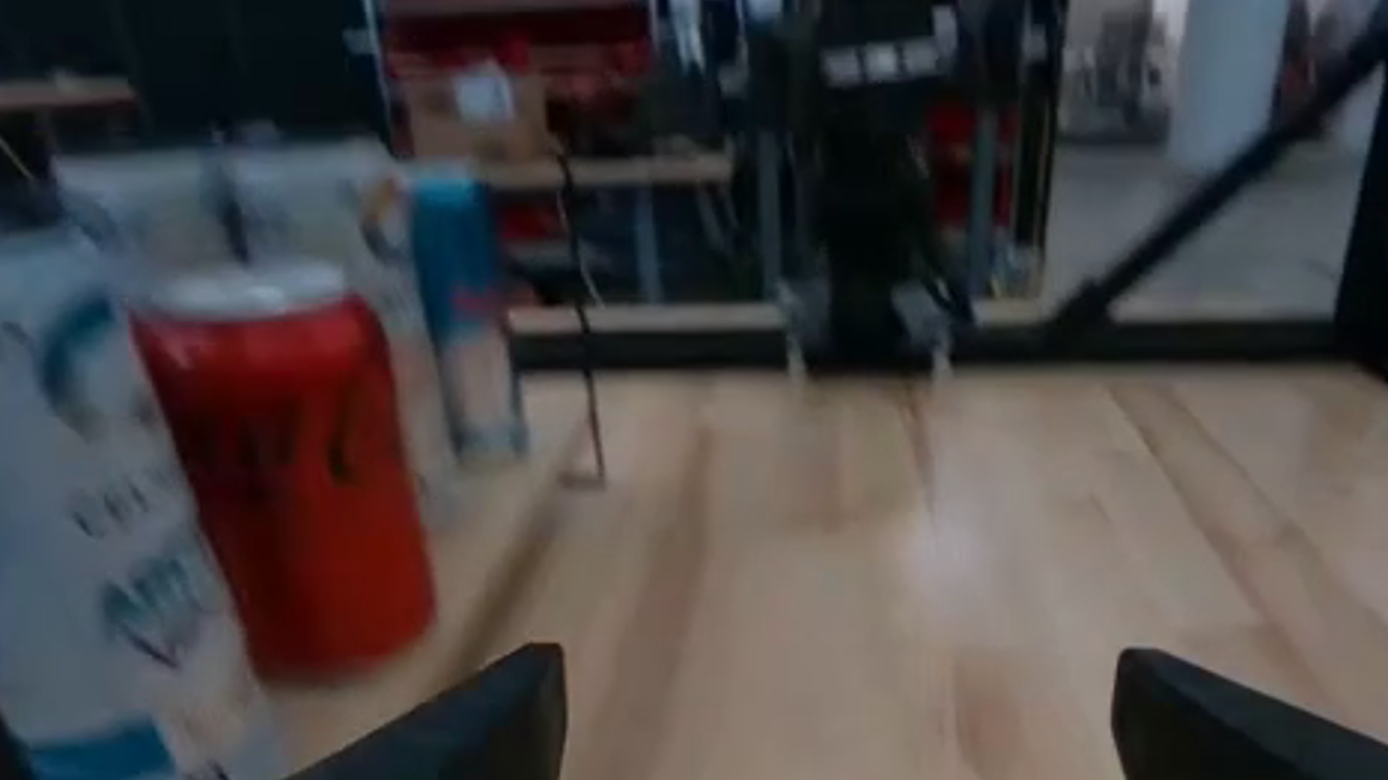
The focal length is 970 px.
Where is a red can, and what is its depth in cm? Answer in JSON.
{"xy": [257, 334], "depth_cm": 26.0}
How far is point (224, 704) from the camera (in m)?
0.241
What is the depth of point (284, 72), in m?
3.794
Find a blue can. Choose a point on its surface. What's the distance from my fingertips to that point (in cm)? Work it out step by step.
Where the fingertips would meet: at (867, 702), depth ≈ 11.0 cm
Blue can: at (457, 245), depth ≈ 42.6 cm
Forward = object depth - fingertip depth = 42.6 - 11.0 = 31.6 cm
Right of the fingertips ≈ -15.2 cm
Down from the fingertips ≈ -14.7 cm
Total distance = √(forward² + right² + down²) = √(31.6² + (-15.2)² + (-14.7)²) = 38.0 cm
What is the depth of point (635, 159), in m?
2.778
